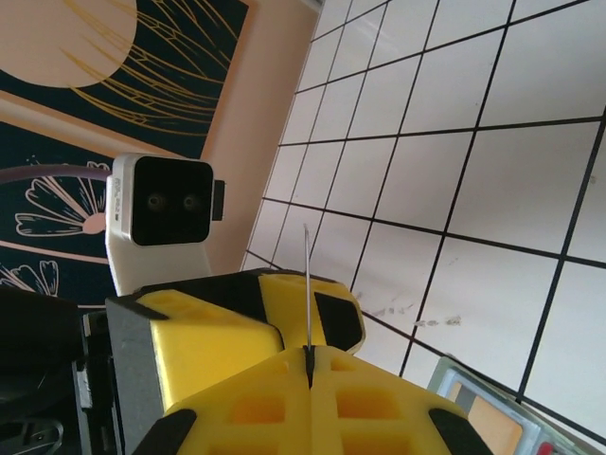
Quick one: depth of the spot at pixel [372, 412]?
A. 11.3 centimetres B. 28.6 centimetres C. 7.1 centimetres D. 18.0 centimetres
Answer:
C
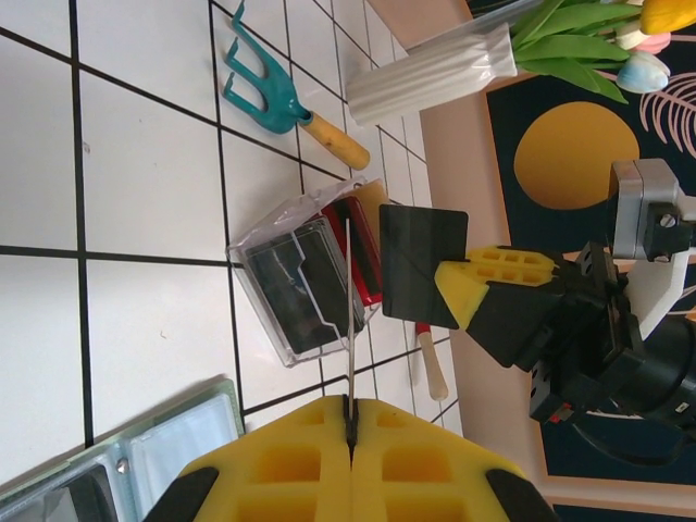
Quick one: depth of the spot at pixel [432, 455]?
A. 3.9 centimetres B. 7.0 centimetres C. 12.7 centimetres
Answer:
B
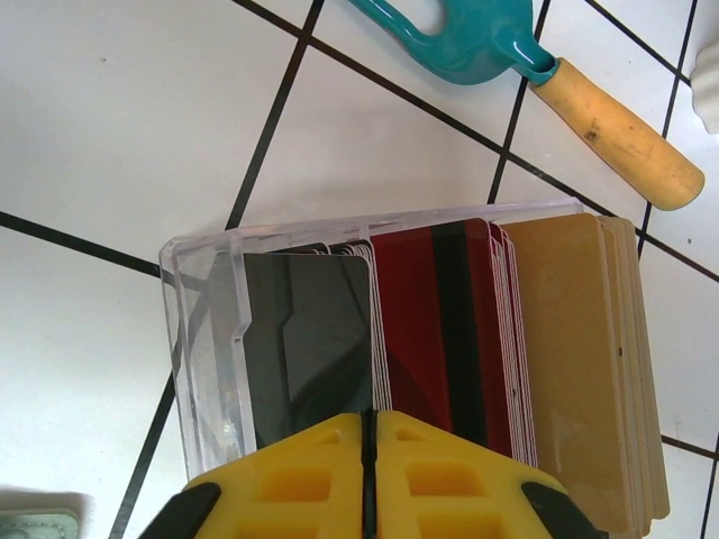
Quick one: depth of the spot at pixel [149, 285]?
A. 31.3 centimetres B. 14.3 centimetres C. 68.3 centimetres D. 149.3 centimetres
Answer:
B
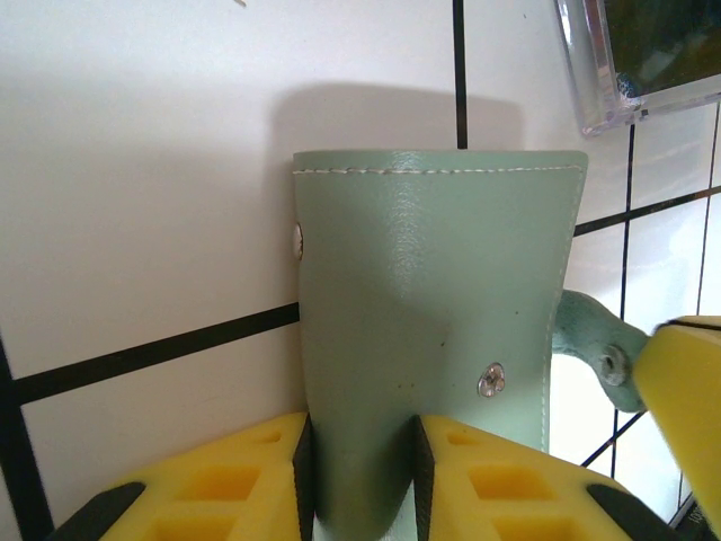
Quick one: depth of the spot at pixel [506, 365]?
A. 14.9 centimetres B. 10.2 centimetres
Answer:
B
